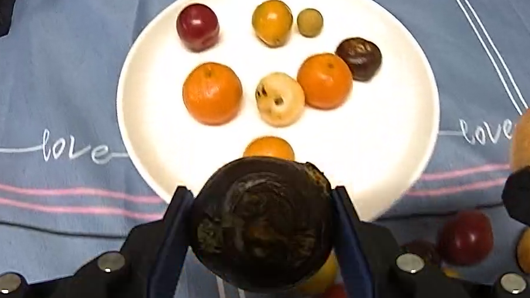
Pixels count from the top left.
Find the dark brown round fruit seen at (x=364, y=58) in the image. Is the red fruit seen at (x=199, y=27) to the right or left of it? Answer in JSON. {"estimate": "left"}
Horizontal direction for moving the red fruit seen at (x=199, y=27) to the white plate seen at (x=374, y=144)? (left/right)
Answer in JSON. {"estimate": "right"}
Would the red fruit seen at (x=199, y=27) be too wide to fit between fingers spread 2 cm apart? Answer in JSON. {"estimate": true}
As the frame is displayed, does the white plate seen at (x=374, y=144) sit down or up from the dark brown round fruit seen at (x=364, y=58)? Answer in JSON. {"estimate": "down"}
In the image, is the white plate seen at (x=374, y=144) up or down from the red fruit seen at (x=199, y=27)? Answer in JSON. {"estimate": "down"}
